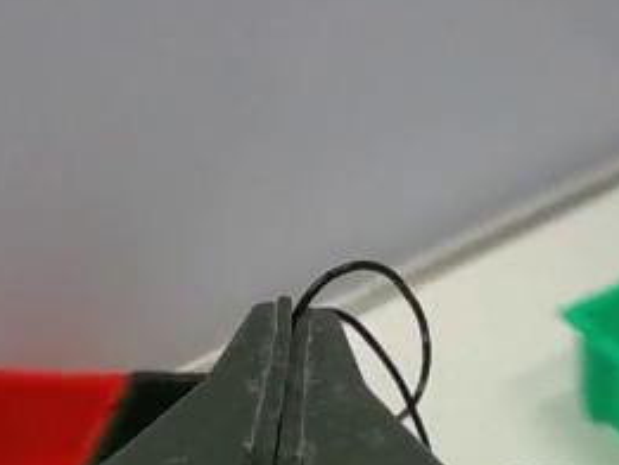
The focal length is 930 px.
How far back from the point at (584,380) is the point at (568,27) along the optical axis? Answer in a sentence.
The depth of the point at (568,27) exceeds that of the point at (584,380) by 187 millimetres.
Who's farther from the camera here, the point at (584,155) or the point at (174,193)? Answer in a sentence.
Comparing how far the point at (584,155) and the point at (174,193) are from the camera, the farther is the point at (584,155).
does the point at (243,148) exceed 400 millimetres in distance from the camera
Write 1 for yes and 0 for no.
1
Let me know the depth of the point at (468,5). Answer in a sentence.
The z-distance from the camera to the point at (468,5) is 759 millimetres.
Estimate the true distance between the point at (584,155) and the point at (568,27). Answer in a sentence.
The point at (584,155) and the point at (568,27) are 140 millimetres apart.
